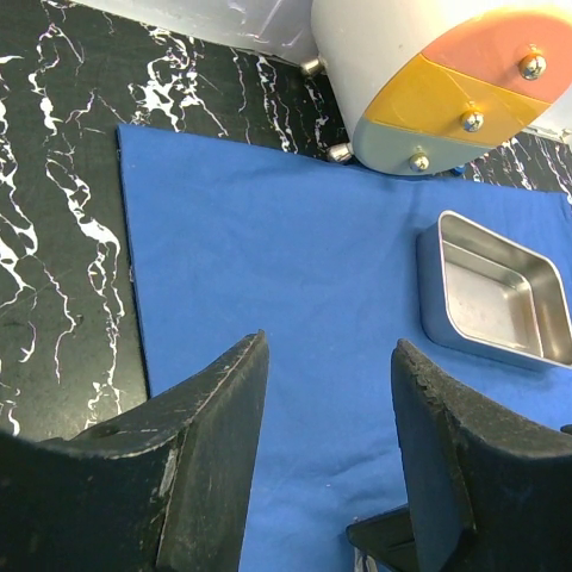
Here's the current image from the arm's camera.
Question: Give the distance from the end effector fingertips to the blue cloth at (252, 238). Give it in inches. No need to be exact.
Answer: 12 inches.

